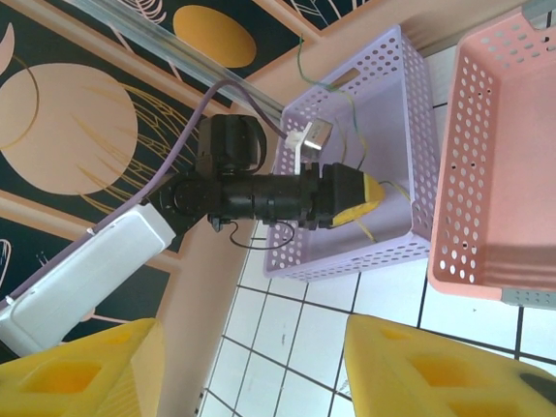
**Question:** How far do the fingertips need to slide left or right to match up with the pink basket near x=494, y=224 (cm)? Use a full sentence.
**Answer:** Measured sideways from the fingers, the position of the pink basket near x=494, y=224 is 25.9 cm to the right.

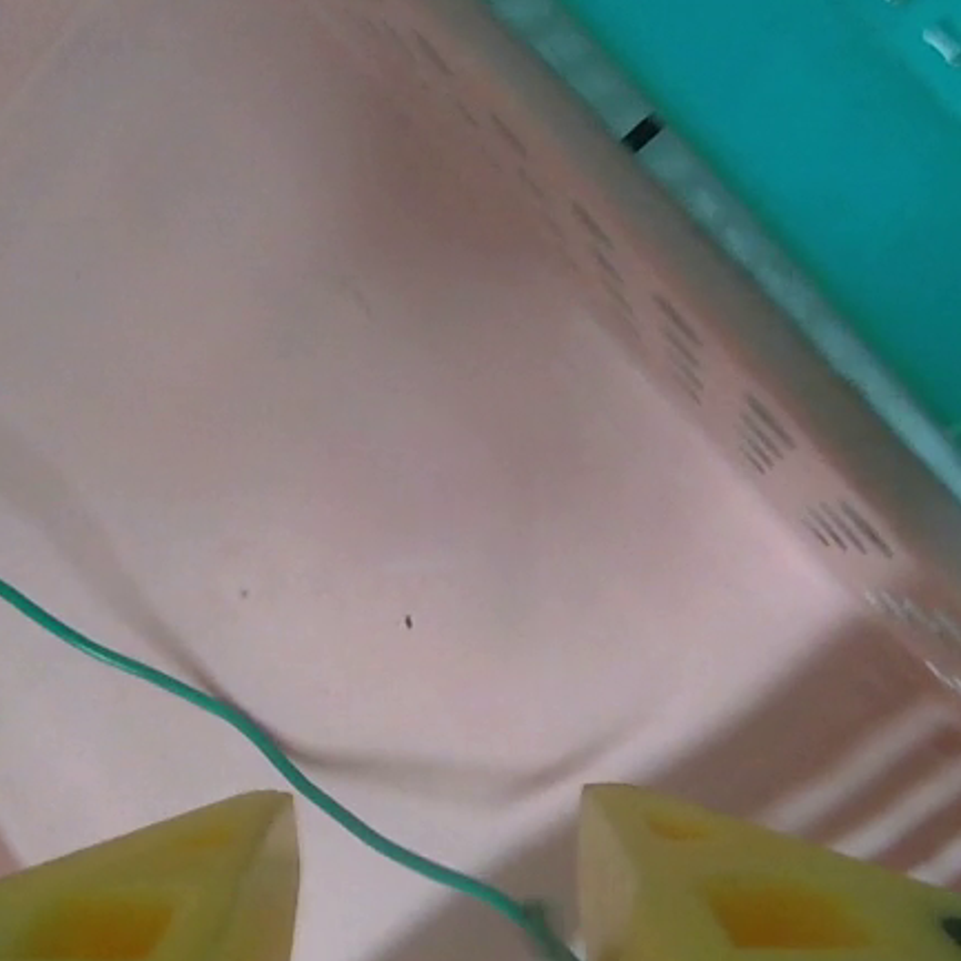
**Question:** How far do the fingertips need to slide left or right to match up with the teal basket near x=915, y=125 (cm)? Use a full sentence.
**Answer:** Measured sideways from the fingers, the position of the teal basket near x=915, y=125 is 3.1 cm to the right.

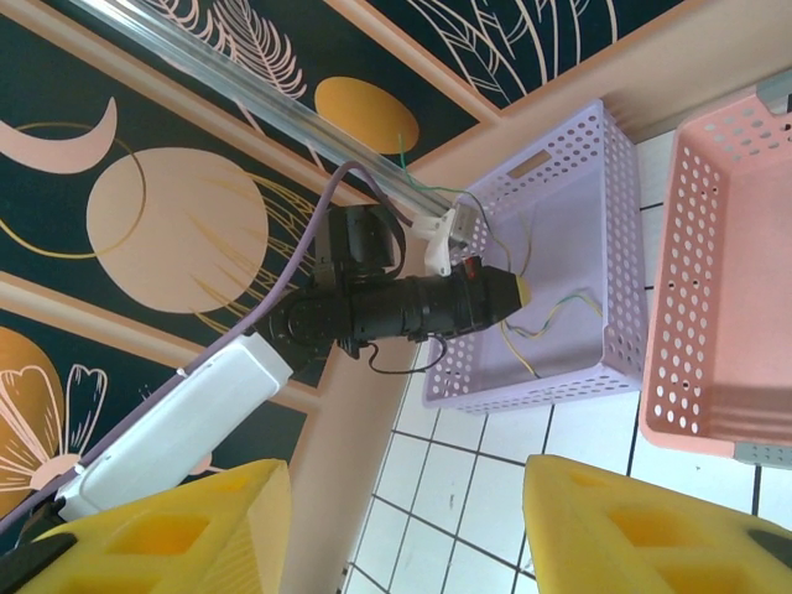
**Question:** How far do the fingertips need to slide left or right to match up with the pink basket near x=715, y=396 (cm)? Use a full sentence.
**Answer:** Measured sideways from the fingers, the position of the pink basket near x=715, y=396 is 25.9 cm to the right.

